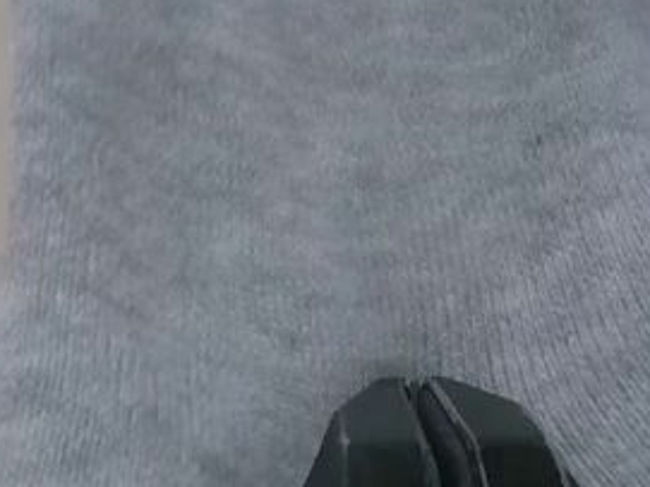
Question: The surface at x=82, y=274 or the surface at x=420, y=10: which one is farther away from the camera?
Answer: The surface at x=420, y=10

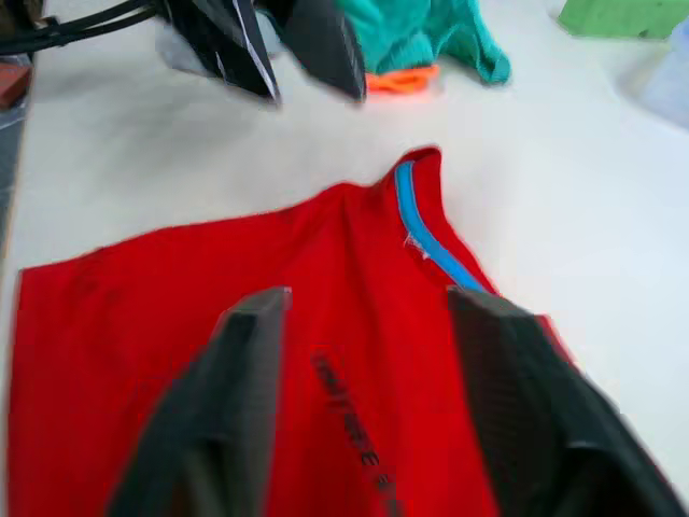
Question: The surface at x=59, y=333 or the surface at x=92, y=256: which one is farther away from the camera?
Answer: The surface at x=92, y=256

